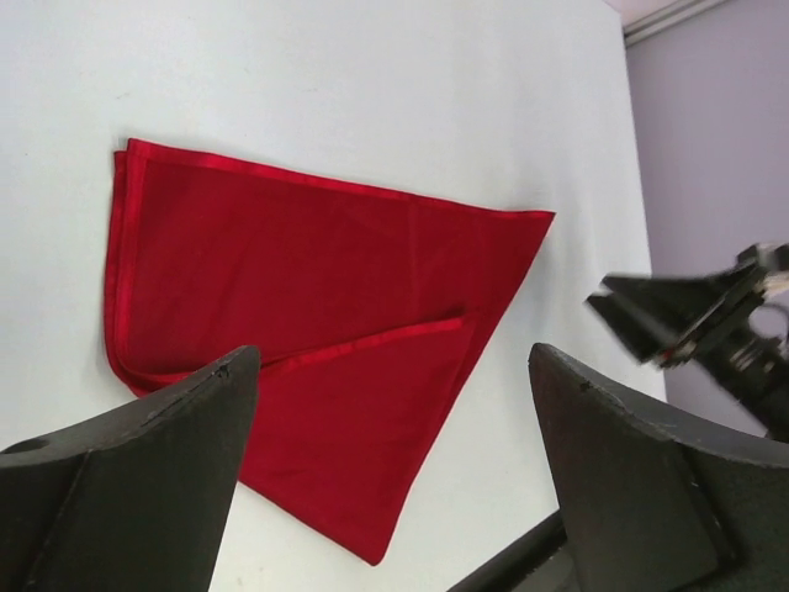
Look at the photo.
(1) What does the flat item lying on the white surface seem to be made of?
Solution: It seems to be made of fabric.
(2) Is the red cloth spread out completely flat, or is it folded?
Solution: The red cloth is partly folded over itself.
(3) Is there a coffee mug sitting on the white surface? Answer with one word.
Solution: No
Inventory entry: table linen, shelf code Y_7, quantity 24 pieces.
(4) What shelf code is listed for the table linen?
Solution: The shelf code listed is Y_7.
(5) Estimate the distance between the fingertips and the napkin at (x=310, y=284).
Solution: ~22.1 centimetres
